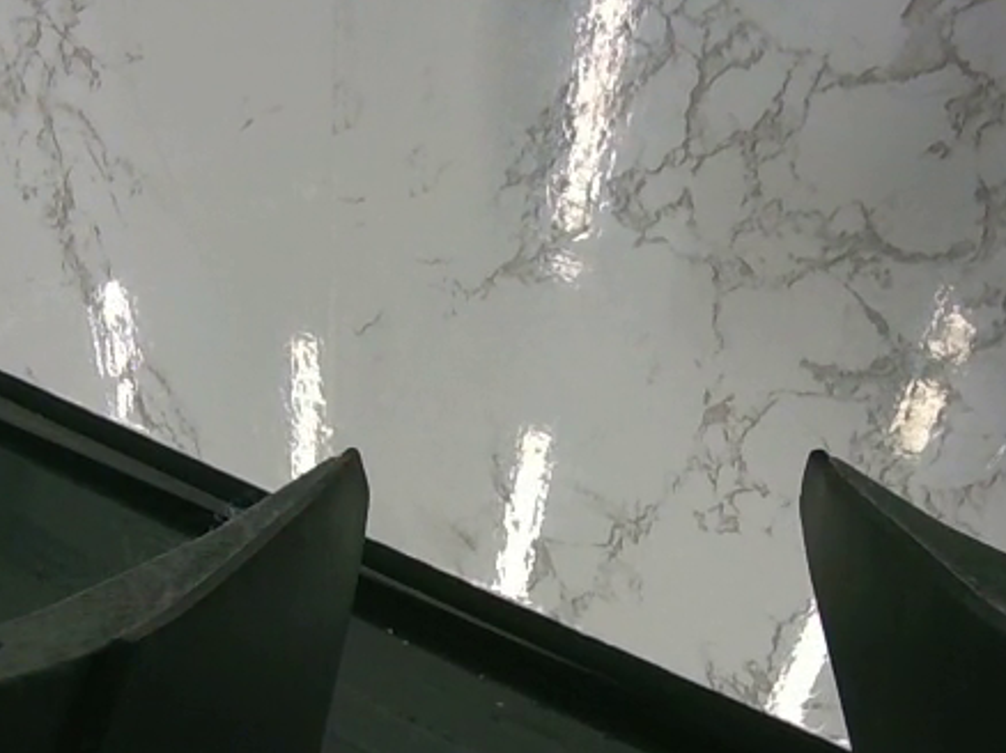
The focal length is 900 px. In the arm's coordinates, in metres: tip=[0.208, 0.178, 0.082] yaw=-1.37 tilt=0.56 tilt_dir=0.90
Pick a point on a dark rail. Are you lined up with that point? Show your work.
Dark rail: pixel (554, 719)
Spot straight below the gripper: (701, 316)
Error right in the picture ≈ -0.043 m
Error up in the picture ≈ -0.152 m
Picture right, in the arm's axes = (cos(yaw), sin(yaw)) = (cos(-1.37), sin(-1.37)) = (0.199, -0.980)
Picture up, in the arm's axes = (-sin(yaw), cos(yaw)) = (0.980, 0.199)
Move = error right × picture right + error up × picture up = -0.043 × (0.199, -0.980) + (-0.152) × (0.980, 0.199) = (-0.158, 0.012) m
Goal = tip + move = (0.208, 0.178) + (-0.158, 0.012) = (0.050, 0.190) m
Distance to move = √((-0.158)² + 0.012²) = 0.158 m
Lined up (within 0.02 m)? 0.158 ≥ 0.02, so no
